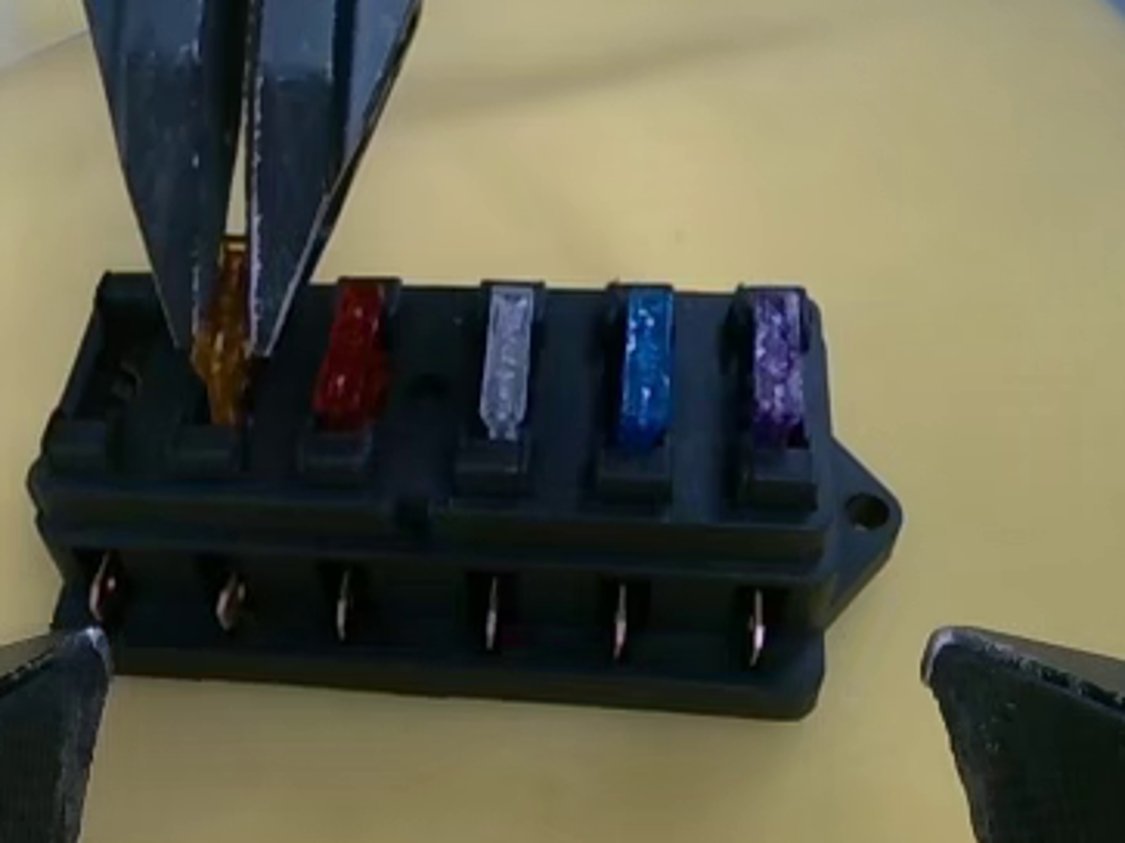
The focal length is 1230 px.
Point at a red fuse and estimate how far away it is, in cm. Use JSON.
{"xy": [348, 401], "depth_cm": 14.2}
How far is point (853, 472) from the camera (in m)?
0.161
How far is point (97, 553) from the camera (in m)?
0.153
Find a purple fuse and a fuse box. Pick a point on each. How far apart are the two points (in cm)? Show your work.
Purple fuse: pixel (776, 308), depth ≈ 14.5 cm
Fuse box: pixel (506, 488), depth ≈ 13.6 cm
Gap across the image ≈ 4.0 cm
Depth gap = 14.5 − 13.6 = 0.9 cm
Straight-line distance = √(gap across the image² + depth gap²) = √(4.0² + 0.9²) = 4.1 cm
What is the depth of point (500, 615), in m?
0.150
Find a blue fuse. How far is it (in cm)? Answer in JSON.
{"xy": [652, 302], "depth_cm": 14.6}
